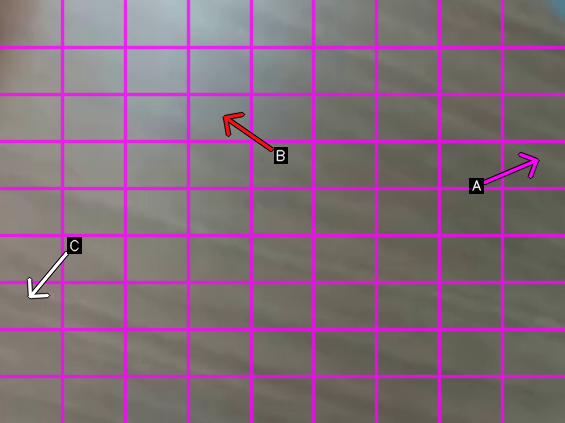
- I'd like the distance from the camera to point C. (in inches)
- Roughly 10.7 in from the viewpoint.
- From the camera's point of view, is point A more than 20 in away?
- No.
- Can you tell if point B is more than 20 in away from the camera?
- No.
